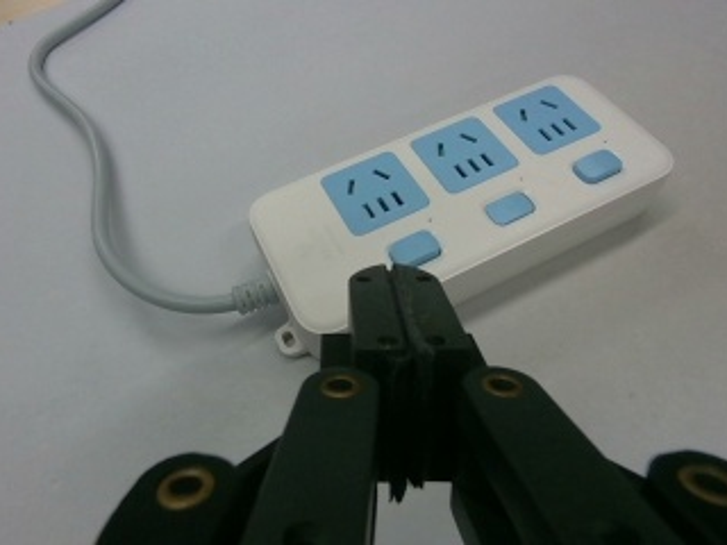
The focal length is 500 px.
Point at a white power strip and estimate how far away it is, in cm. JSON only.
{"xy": [491, 189], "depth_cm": 19.6}
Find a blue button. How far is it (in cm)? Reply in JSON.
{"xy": [598, 164], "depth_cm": 19.7}
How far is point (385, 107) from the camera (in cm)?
27.0
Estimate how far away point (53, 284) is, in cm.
22.3
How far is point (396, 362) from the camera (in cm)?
8.0
